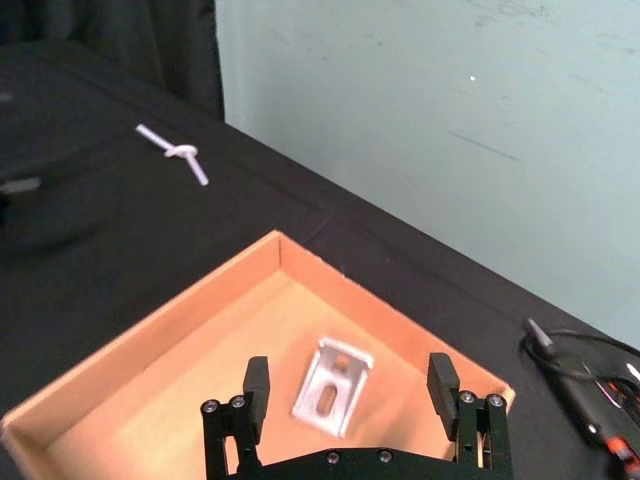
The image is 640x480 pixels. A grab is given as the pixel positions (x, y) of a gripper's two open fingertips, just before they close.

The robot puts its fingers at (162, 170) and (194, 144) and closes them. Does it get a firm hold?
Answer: Yes

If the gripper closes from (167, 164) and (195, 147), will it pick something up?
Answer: Yes

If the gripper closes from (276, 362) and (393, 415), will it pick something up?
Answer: Yes

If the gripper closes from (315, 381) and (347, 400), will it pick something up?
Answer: No

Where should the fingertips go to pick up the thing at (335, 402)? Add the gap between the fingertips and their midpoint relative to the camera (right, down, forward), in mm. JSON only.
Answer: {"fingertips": [[291, 372], [372, 410]], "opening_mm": 57, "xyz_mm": [8, 96, 252]}

